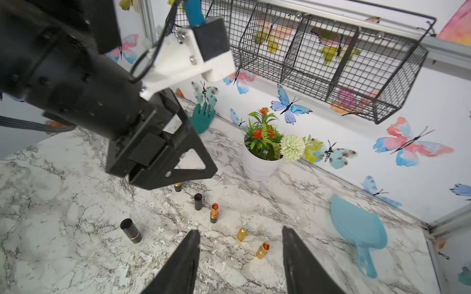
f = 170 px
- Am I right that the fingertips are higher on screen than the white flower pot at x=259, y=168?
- no
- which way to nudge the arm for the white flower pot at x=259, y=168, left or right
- right
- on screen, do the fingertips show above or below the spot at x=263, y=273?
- above
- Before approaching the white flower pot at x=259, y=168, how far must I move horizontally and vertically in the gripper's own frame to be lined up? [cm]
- right: 5.9 centimetres, down: 16.8 centimetres
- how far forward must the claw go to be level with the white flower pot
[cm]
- 31.8 centimetres
